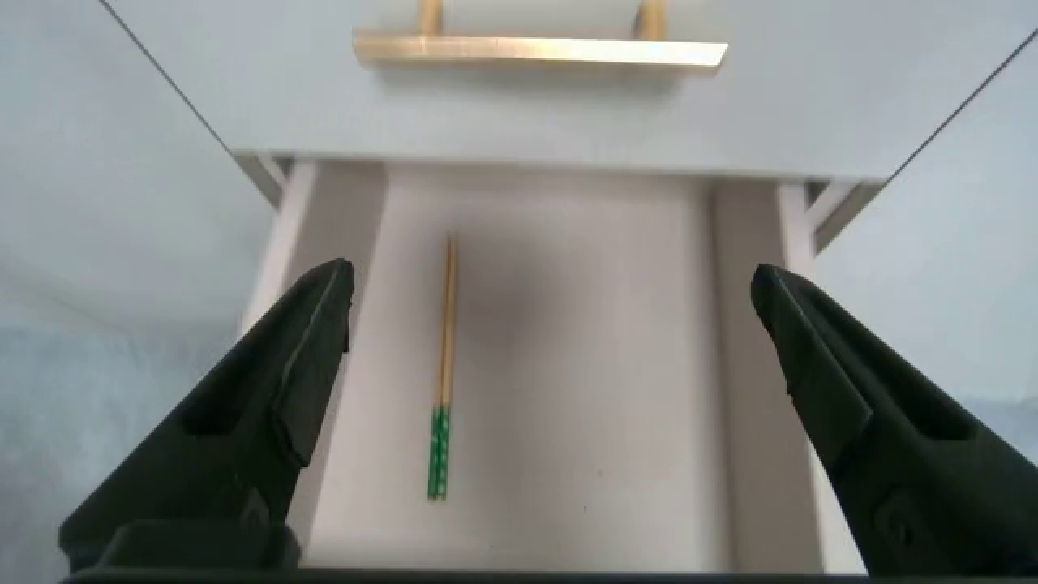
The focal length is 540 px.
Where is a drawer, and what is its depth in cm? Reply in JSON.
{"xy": [845, 78], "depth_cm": 22.9}
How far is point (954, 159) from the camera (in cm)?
26.8
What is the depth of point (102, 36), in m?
0.24
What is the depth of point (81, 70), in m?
0.26
